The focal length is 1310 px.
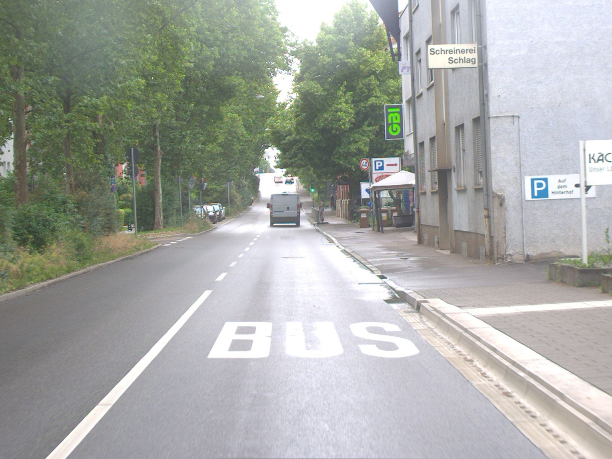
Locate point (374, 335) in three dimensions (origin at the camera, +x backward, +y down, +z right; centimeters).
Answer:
(-1525, 122, 80)

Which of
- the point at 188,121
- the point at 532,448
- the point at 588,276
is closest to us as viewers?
the point at 532,448

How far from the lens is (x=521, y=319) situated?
48.7 feet

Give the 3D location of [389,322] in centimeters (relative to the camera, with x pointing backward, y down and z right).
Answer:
(-1687, 119, 108)

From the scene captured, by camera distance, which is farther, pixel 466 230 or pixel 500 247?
pixel 466 230

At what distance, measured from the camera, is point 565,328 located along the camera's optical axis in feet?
44.4

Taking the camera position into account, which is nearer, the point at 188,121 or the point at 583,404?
the point at 583,404

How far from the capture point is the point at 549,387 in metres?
9.83

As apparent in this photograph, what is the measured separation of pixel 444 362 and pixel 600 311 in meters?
3.40

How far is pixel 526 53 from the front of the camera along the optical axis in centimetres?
2762

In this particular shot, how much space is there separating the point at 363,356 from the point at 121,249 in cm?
2510

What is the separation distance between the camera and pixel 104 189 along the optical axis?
3858 centimetres

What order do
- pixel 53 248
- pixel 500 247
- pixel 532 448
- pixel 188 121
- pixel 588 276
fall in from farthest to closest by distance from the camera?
pixel 188 121 → pixel 53 248 → pixel 500 247 → pixel 588 276 → pixel 532 448

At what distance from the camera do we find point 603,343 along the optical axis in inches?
473

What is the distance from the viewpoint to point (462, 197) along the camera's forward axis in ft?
113

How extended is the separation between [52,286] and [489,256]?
34.9ft

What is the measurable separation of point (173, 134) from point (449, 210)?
38.9m

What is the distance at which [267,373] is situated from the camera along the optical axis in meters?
11.9

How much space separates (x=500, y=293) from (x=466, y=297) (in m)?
0.74

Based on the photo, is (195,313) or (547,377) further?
(195,313)

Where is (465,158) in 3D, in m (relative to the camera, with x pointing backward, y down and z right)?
(-33.79, -1.82, 4.12)

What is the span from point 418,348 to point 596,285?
6.80m

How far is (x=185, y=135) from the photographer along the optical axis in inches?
2958
